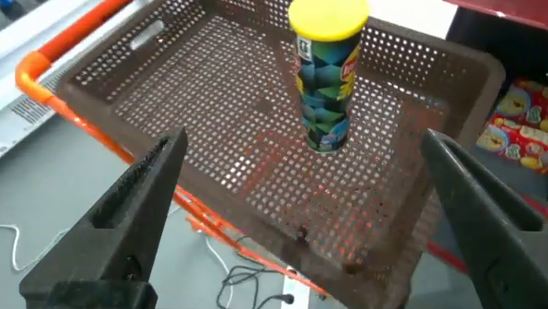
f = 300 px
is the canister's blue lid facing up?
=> it's facing up, but the lid is yellow
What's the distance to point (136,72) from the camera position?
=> ~50.4 cm
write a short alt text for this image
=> a robot gripper reaches toward a tall canister standing in a brown mesh basket.
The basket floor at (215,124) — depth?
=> ~45.1 cm
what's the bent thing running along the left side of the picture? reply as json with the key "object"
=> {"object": "orange metal tube frame"}
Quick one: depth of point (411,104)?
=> ~42.4 cm
